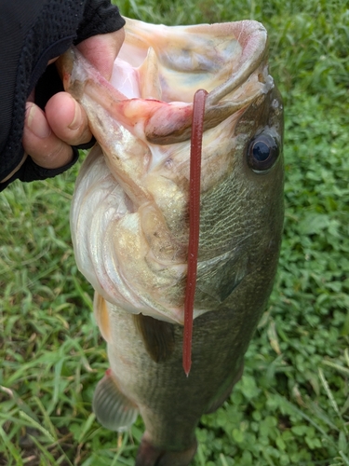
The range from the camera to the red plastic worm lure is 34.3 centimetres.
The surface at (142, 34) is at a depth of 38.4 centimetres.
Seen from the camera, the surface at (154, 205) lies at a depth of 35.5 centimetres.
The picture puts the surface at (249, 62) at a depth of 33.6 centimetres.
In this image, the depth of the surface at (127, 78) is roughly 37.2 centimetres.
